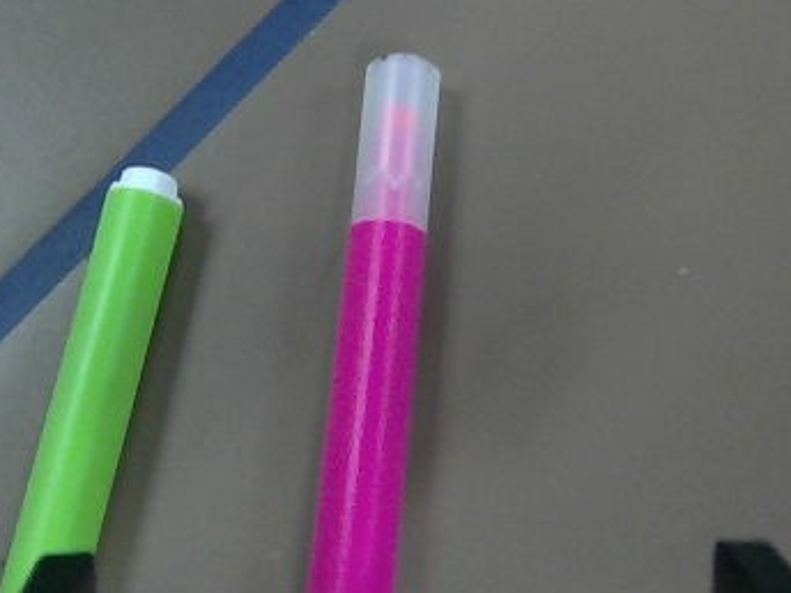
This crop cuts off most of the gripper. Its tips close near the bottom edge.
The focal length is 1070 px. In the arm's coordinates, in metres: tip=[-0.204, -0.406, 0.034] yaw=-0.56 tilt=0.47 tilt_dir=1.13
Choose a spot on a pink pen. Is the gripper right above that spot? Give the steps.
Pink pen: at (371, 495)
Where the gripper would land: (399, 580)
Gap right in the picture ≈ -0.005 m
Gap up in the picture ≈ 0.015 m
Picture right, in the arm's axes = (cos(yaw), sin(yaw)) = (cos(-0.56), sin(-0.56)) = (0.847, -0.531)
Picture up, in the arm's axes = (-sin(yaw), cos(yaw)) = (0.531, 0.847)
Move = gap right × picture right + gap up × picture up = -0.005 × (0.847, -0.531) + 0.015 × (0.531, 0.847) = (0.004, 0.015) m
New position = tip + move = (-0.204, -0.406) + (0.004, 0.015) = (-0.200, -0.391) m
Length of the move = √(0.004² + 0.015²) = 0.016 m
Lined up (within 0.02 m)? 0.016 < 0.02, so yes
